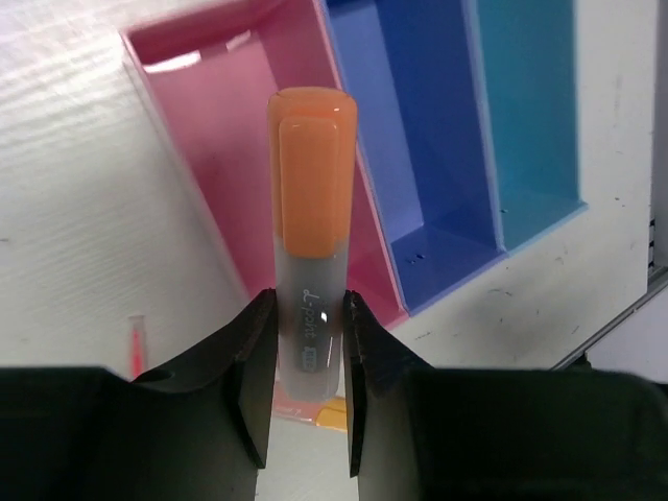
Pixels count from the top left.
[INFO] closer to viewer the tray at pixel x=418, y=157 vs the pink bin at pixel x=210, y=94: the pink bin
[INFO] the orange-capped marker at pixel x=311, y=219 camera depth: 11.3 cm
[INFO] the spot at pixel x=69, y=259 camera depth: 20.8 cm
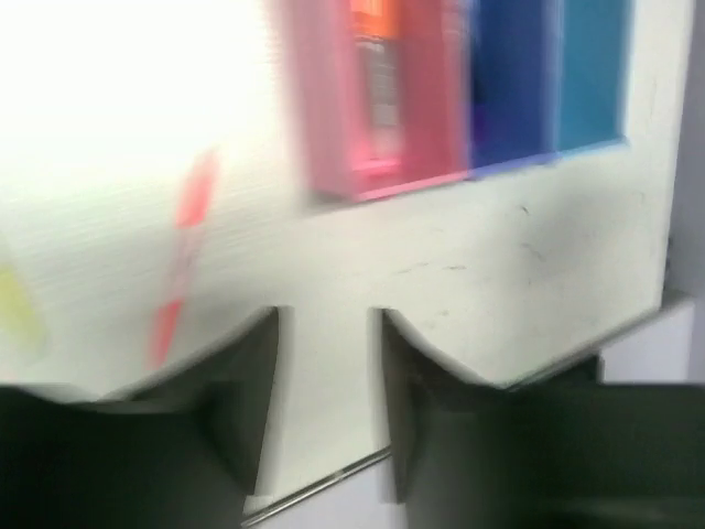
[INFO] closer to viewer the pink pen at pixel x=182, y=254 vs the spot at pixel x=299, y=418: the pink pen at pixel x=182, y=254
[INFO] the spot at pixel x=661, y=330 camera depth: 53.6 cm
[INFO] the spot at pixel x=210, y=505 camera depth: 8.2 cm
